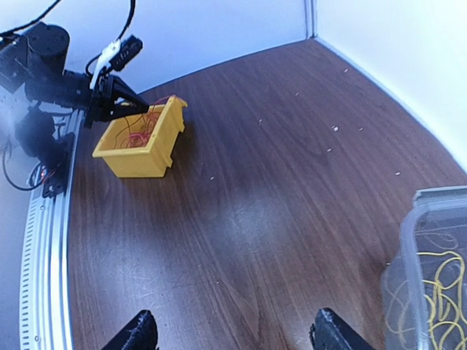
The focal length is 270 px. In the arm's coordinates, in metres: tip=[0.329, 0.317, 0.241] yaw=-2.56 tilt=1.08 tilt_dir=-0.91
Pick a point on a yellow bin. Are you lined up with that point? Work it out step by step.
Yellow bin: at (149, 161)
Spot straight below the gripper: (266, 348)
Error right in the image ~ -0.162 m
Error up in the image ~ 0.274 m
Image right, in the arm's axes = (cos(yaw), sin(yaw)) = (cos(-2.56), sin(-2.56)) = (-0.836, -0.549)
Image up, in the arm's axes = (-sin(yaw), cos(yaw)) = (0.549, -0.836)
Move = error right * image right + error up * image up = -0.162 * (-0.836, -0.549) + 0.274 * (0.549, -0.836) = (0.286, -0.140) m
Goal = tip + move = (0.329, 0.317) + (0.286, -0.140) = (0.615, 0.177) m
Distance to move = sqrt(0.286**2 + (-0.140)**2) = 0.318 m
Lined up (within 0.02 m)? 0.318 >= 0.02, so no
